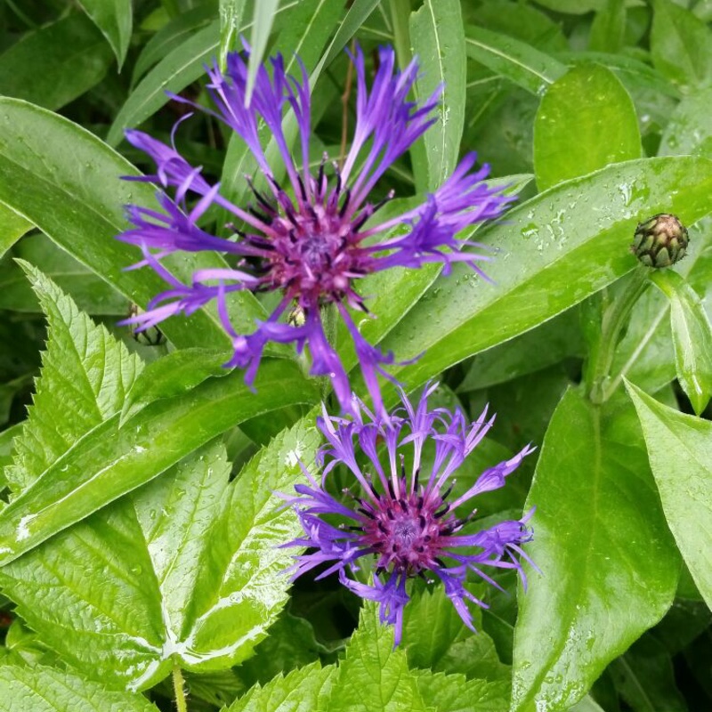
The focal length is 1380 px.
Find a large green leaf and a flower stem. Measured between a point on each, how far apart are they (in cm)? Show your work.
Large green leaf: pixel (583, 125), depth ≈ 28.9 cm
Flower stem: pixel (613, 335), depth ≈ 27.6 cm
Difference across the image ≈ 4.4 cm
Depth difference = 28.9 − 27.6 = 1.3 cm
Distance = √(difference across the image² + depth difference²) = √(4.4² + 1.3²) = 4.6 cm
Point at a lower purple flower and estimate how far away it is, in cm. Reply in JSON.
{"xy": [406, 508], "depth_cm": 26.6}
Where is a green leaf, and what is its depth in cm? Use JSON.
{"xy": [247, 556], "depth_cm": 25.3}
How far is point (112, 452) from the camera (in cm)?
24.7
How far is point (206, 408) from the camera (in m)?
0.25
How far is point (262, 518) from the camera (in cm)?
25.3
